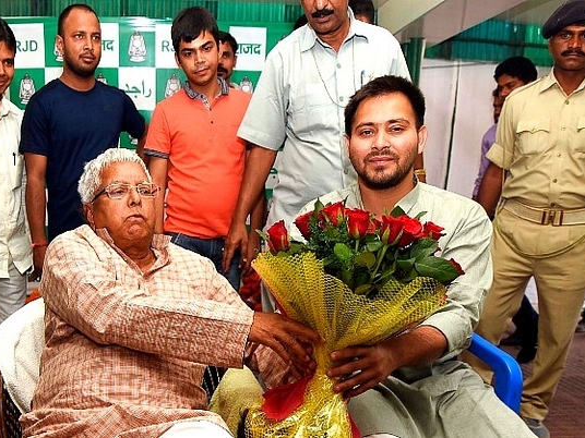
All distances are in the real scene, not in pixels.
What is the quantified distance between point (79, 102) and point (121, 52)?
154cm

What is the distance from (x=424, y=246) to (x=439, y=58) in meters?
5.16

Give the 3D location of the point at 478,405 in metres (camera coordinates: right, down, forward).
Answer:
(0.46, 0.47, 1.62)

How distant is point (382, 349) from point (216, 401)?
623mm

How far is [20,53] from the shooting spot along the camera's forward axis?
13.7 feet

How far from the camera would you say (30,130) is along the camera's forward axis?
2.81 metres

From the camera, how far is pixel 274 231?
136 centimetres

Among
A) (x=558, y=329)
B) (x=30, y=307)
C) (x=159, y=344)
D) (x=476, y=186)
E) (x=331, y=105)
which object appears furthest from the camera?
(x=476, y=186)

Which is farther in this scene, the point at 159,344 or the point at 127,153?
the point at 127,153

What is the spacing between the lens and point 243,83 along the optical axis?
14.2 feet

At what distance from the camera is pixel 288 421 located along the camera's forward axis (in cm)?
134

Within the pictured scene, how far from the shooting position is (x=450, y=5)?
3.98 meters

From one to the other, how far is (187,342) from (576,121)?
7.17 ft

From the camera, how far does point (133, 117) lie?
3.08 m

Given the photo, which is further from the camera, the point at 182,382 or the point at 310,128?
the point at 310,128

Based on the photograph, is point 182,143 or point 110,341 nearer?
point 110,341

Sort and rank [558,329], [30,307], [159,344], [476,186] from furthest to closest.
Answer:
[476,186], [558,329], [30,307], [159,344]

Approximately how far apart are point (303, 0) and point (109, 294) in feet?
4.88

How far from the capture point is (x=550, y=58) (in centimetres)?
607

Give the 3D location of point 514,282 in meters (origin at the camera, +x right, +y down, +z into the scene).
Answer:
(1.06, 0.30, 3.08)

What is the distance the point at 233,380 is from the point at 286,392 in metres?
0.38

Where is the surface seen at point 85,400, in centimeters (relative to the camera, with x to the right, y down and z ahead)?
(-49, 43, 154)

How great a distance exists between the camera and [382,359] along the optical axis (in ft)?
4.53
